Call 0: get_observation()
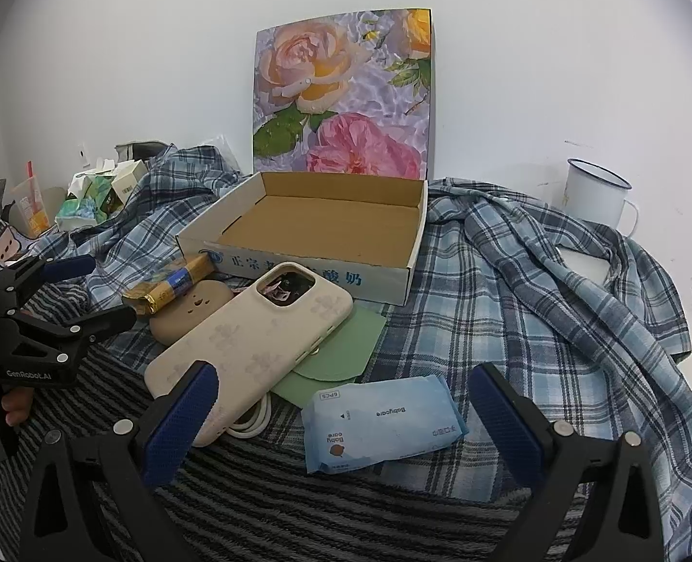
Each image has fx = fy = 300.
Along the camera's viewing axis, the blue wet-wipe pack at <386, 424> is 13 centimetres out.
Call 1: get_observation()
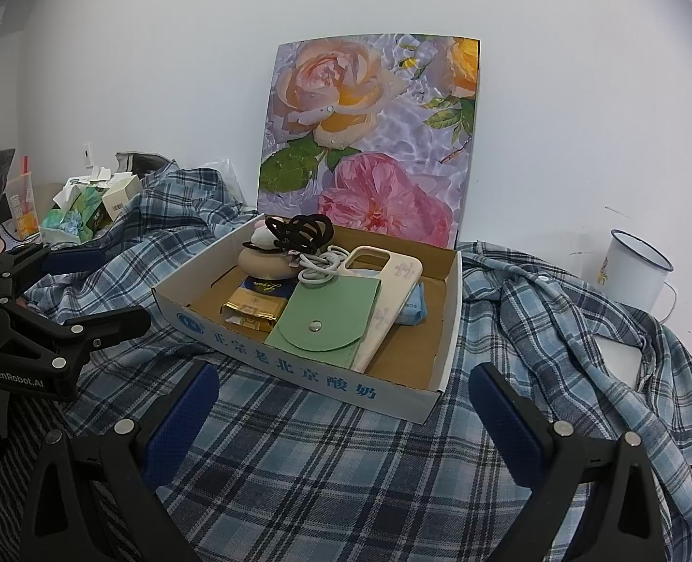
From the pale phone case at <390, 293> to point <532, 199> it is 28 centimetres.
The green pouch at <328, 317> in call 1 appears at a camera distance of 22 centimetres.
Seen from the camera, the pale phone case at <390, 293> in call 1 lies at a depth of 24 centimetres.
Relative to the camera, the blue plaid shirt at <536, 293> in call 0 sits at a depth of 22 centimetres.
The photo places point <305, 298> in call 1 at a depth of 24 centimetres.
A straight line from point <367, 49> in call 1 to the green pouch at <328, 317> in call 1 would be 35 centimetres long.
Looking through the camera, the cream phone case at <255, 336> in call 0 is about 18 centimetres away.
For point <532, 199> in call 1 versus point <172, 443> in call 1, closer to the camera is point <172, 443> in call 1.
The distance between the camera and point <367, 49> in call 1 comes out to 31 centimetres.
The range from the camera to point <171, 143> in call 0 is 57 centimetres.
